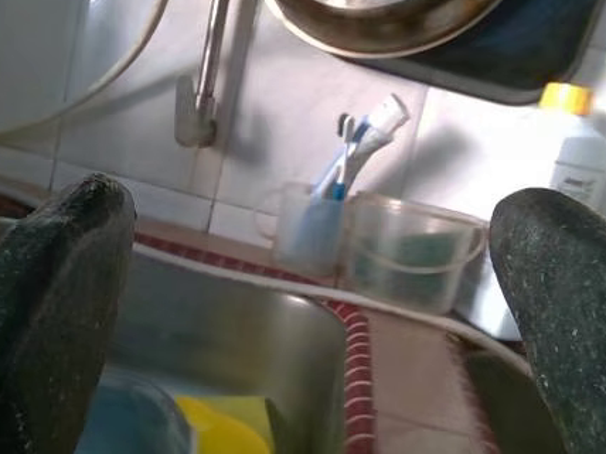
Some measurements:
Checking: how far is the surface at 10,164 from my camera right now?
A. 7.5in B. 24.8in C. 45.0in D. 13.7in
B.
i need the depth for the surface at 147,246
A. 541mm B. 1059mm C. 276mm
A.
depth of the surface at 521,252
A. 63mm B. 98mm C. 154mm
B.
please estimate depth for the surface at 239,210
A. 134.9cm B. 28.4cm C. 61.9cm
C.
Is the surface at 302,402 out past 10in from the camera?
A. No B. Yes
B.
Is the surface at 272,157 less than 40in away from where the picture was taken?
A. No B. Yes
B.
